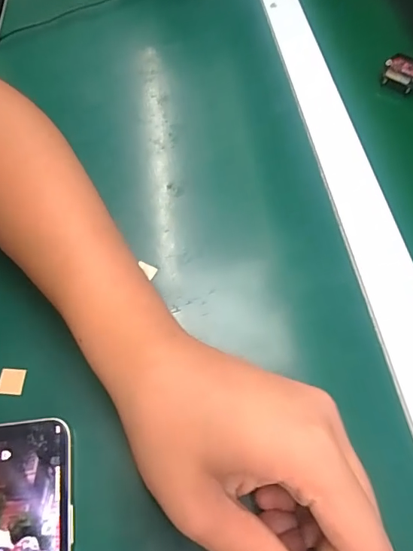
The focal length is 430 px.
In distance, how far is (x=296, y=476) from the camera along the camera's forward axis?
172mm

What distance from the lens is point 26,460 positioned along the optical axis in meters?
0.239

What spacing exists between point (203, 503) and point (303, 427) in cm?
4.9

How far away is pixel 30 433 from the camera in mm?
244

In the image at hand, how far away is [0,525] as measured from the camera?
0.226 m

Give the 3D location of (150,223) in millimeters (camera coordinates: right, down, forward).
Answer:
(-46, -43, 325)

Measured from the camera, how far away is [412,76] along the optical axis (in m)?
0.410

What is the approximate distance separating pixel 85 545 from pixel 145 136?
0.294 meters

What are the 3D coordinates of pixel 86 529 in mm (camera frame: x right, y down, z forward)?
(-66, 132, 237)

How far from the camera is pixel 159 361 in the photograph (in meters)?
0.197

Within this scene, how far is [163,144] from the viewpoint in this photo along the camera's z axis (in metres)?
0.360

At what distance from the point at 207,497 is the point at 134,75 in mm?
366

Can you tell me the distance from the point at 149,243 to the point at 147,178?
62 mm

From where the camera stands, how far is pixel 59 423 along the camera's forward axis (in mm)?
249

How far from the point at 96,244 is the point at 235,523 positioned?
0.144m

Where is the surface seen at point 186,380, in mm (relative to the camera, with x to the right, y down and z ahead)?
(-11, 43, 190)

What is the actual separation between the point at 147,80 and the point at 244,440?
0.346 metres

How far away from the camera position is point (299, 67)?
691mm
